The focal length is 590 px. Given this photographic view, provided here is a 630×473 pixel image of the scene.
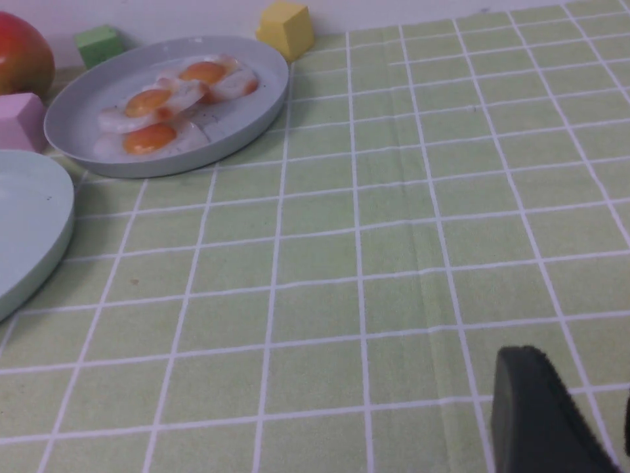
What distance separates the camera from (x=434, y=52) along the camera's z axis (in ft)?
1.608

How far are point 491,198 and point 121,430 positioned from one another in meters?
0.234

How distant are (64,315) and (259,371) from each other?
0.399 feet

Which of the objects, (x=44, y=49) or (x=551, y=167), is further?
(x=44, y=49)

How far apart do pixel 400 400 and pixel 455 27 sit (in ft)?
1.209

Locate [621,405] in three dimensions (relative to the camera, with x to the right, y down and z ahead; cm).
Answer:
(12.7, 7.0, 24.2)

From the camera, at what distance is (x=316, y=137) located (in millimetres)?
425

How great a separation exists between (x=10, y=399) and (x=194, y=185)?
0.170 m

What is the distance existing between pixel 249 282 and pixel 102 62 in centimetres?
30.6

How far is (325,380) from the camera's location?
0.275 meters

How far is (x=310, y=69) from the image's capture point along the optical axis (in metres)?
0.500

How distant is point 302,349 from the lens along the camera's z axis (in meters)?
0.290

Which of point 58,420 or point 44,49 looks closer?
point 58,420

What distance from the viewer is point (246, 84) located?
482mm

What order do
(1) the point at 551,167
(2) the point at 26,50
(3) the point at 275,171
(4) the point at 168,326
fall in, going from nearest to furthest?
(4) the point at 168,326, (1) the point at 551,167, (3) the point at 275,171, (2) the point at 26,50

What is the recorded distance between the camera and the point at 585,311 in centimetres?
27.9

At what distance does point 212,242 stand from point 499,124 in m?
0.208

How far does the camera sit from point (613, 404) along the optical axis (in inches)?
9.55

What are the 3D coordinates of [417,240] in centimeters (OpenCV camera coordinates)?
(5.8, 0.2, 33.2)

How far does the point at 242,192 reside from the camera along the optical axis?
0.391 metres

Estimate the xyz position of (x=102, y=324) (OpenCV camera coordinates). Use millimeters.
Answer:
(-113, 47, 324)

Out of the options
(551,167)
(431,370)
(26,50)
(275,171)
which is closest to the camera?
(431,370)

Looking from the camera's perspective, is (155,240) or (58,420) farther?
(155,240)
